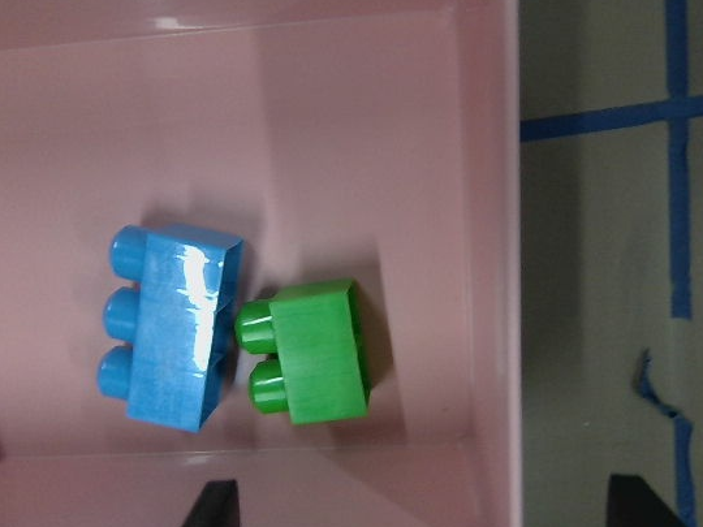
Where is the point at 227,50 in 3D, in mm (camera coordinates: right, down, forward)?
(-61, -105, 299)

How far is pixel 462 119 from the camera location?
286mm

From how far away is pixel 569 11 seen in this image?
0.291 meters

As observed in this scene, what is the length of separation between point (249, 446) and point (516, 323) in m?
0.187

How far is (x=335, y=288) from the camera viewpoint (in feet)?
0.945

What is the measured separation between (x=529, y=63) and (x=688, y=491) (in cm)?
25.0

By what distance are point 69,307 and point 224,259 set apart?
0.107 metres

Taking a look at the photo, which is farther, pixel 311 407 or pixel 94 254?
pixel 94 254

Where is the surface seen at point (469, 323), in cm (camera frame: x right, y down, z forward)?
(6.0, 3.1, 30.6)

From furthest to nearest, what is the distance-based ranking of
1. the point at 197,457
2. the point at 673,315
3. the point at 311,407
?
the point at 197,457 → the point at 673,315 → the point at 311,407

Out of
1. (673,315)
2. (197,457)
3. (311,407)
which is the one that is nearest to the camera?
(311,407)

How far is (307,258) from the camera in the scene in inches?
12.24

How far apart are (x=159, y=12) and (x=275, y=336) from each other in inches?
6.36

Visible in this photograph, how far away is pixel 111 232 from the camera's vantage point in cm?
31.9

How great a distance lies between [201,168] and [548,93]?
179 millimetres

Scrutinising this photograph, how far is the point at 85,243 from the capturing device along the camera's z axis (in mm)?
322

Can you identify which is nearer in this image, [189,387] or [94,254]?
[189,387]

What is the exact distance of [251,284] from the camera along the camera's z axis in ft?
1.034

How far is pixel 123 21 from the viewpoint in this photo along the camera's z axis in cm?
29.3

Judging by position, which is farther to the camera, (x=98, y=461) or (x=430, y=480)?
(x=98, y=461)

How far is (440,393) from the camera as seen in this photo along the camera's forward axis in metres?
0.316

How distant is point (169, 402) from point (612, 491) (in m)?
0.217

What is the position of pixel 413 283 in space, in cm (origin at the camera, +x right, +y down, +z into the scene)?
(3.2, 1.0, 30.8)
